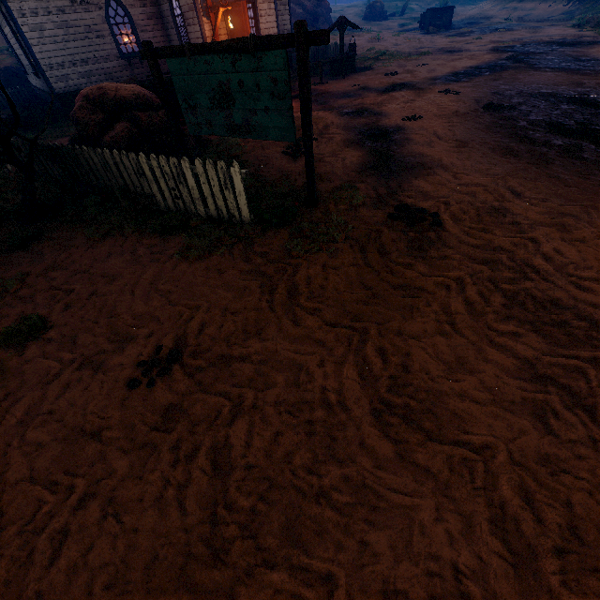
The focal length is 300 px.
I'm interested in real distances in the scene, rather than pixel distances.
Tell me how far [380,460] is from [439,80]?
15502 millimetres

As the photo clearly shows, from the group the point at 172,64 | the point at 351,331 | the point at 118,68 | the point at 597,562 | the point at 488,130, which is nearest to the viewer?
the point at 597,562

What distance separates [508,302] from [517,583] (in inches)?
94.4

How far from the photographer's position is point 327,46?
832 inches

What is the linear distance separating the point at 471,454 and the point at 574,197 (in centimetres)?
476

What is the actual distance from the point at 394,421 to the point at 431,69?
58.6 ft

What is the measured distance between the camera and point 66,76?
13.5 m

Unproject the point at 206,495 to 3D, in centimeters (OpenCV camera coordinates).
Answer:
(-67, 141, 216)

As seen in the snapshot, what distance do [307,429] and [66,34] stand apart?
19.2 meters

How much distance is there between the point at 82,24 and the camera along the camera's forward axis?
43.0 feet

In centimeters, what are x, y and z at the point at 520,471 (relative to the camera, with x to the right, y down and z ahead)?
(151, 117, 206)

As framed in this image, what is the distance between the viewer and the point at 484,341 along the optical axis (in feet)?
9.41

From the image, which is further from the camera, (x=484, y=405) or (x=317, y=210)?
(x=317, y=210)

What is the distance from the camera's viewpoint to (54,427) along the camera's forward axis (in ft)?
8.70

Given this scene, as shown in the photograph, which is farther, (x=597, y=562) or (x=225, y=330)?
(x=225, y=330)

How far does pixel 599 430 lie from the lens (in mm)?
2195

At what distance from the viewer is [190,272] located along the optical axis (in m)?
4.16

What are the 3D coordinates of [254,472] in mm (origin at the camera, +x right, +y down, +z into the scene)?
(-338, 1285, 2229)

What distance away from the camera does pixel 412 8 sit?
51.8 metres

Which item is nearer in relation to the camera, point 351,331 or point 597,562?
point 597,562

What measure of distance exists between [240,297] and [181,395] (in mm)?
1344

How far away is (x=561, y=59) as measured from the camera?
43.4ft

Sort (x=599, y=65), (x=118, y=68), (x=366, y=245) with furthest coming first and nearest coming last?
1. (x=118, y=68)
2. (x=599, y=65)
3. (x=366, y=245)
